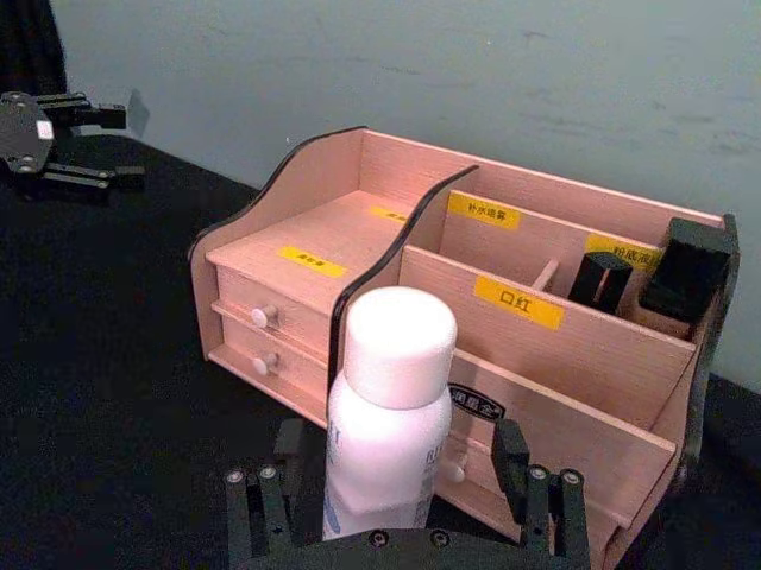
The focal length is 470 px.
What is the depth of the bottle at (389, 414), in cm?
15.7
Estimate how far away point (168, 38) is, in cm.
63.0
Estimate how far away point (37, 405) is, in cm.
28.6
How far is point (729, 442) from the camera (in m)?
0.301
